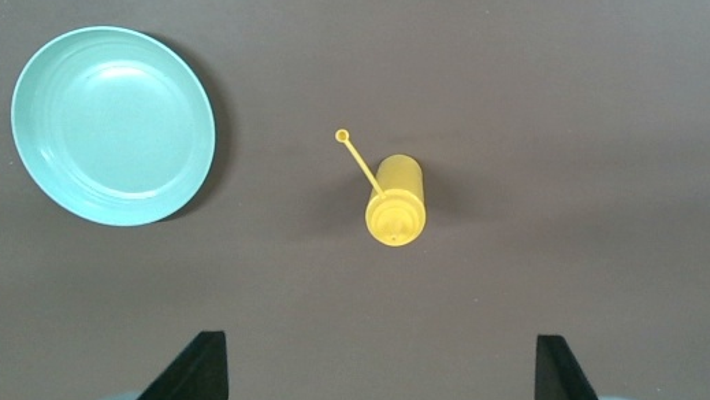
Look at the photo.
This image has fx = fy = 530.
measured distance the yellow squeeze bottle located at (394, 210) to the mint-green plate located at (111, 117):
0.329 m.
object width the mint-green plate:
0.198 m.
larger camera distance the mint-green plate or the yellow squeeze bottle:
The mint-green plate.
